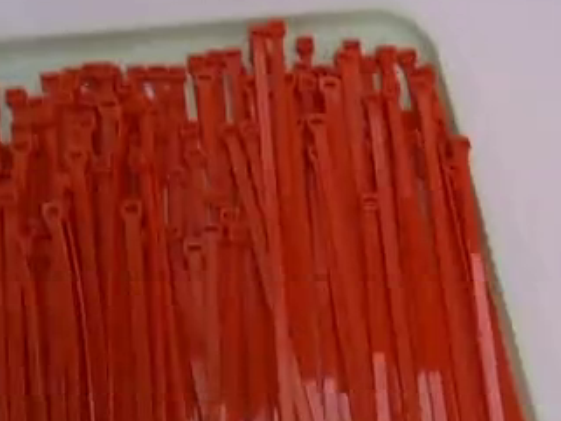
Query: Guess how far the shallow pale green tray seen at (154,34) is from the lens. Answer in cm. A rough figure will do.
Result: Around 35 cm.
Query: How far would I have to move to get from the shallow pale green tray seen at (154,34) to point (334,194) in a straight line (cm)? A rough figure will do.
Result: Around 12 cm, point to point.
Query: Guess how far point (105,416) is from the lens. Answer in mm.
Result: It's 280 mm away.
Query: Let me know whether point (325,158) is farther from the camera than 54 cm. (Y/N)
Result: N
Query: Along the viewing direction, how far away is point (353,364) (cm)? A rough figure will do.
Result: It's about 29 cm away.
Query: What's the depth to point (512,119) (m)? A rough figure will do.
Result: I'd estimate 0.35 m.
